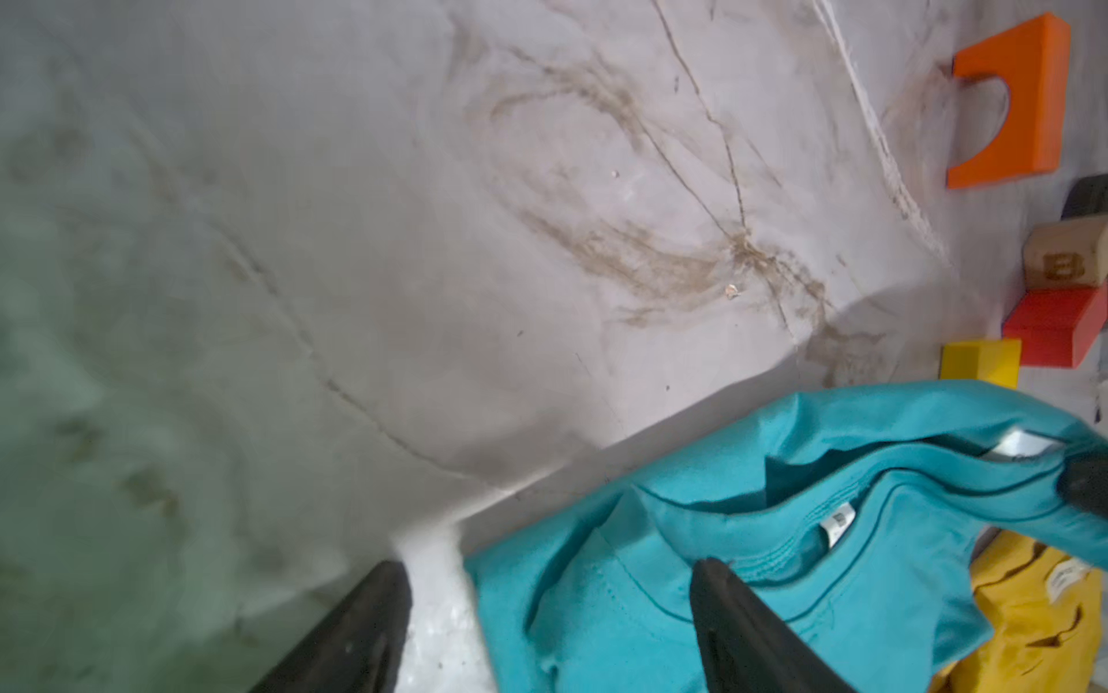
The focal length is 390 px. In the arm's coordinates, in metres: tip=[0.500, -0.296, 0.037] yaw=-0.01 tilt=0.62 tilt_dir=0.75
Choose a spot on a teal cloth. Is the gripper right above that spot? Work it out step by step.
Teal cloth: at (582, 583)
Spot straight below the gripper: (540, 565)
Gap right in the image ≈ 0.009 m
Gap up in the image ≈ -0.004 m
Image right, in the arm's axes = (cos(yaw), sin(yaw)) = (cos(-0.01), sin(-0.01)) = (1.000, -0.010)
Image up, in the arm's axes = (-sin(yaw), cos(yaw)) = (0.010, 1.000)
Move = gap right × image right + gap up × image up = 0.009 × (1.000, -0.010) + (-0.004) × (0.010, 1.000) = (0.009, -0.004) m
New position = tip + move = (0.500, -0.296) + (0.009, -0.004) = (0.509, -0.300) m
Distance to move = √(0.009² + (-0.004)²) = 0.010 m
Lined up (within 0.02 m)? 0.010 < 0.02, so yes
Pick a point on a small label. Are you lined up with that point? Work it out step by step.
Small label: at (837, 523)
Spot straight below the gripper: (540, 565)
Gap right in the image ≈ 0.125 m
Gap up in the image ≈ -0.015 m (as if seen from straight overhead; perspective puts the point's pixel above the landing spot)
Image right, in the arm's axes = (cos(yaw), sin(yaw)) = (cos(-0.01), sin(-0.01)) = (1.000, -0.010)
Image up, in the arm's axes = (-sin(yaw), cos(yaw)) = (0.010, 1.000)
Move = gap right × image right + gap up × image up = 0.125 × (1.000, -0.010) + (-0.015) × (0.010, 1.000) = (0.125, -0.016) m
New position = tip + move = (0.500, -0.296) + (0.125, -0.016) = (0.625, -0.312) m
Distance to move = √(0.125² + (-0.016)²) = 0.126 m
Lined up (within 0.02 m)? 0.126 ≥ 0.02, so no
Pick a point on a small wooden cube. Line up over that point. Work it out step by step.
Small wooden cube: at (983, 359)
Spot straight below the gripper: (540, 565)
Gap right in the image ≈ 0.244 m
Gap up in the image ≈ 0.041 m
Image right, in the arm's axes = (cos(yaw), sin(yaw)) = (cos(-0.01), sin(-0.01)) = (1.000, -0.010)
Image up, in the arm's axes = (-sin(yaw), cos(yaw)) = (0.010, 1.000)
Move = gap right × image right + gap up × image up = 0.244 × (1.000, -0.010) + 0.041 × (0.010, 1.000) = (0.244, 0.039) m
New position = tip + move = (0.500, -0.296) + (0.244, 0.039) = (0.744, -0.257) m
Distance to move = √(0.244² + 0.039²) = 0.247 m
Lined up already (within 0.02 m)? 0.247 ≥ 0.02, so no
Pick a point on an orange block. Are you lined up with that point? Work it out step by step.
Orange block: at (998, 56)
Spot straight below the gripper: (540, 565)
Gap right in the image ≈ 0.217 m
Gap up in the image ≈ 0.168 m
Image right, in the arm's axes = (cos(yaw), sin(yaw)) = (cos(-0.01), sin(-0.01)) = (1.000, -0.010)
Image up, in the arm's axes = (-sin(yaw), cos(yaw)) = (0.010, 1.000)
Move = gap right × image right + gap up × image up = 0.217 × (1.000, -0.010) + 0.168 × (0.010, 1.000) = (0.219, 0.166) m
New position = tip + move = (0.500, -0.296) + (0.219, 0.166) = (0.719, -0.130) m
Distance to move = √(0.219² + 0.166²) = 0.275 m
Lined up (within 0.02 m)? 0.275 ≥ 0.02, so no
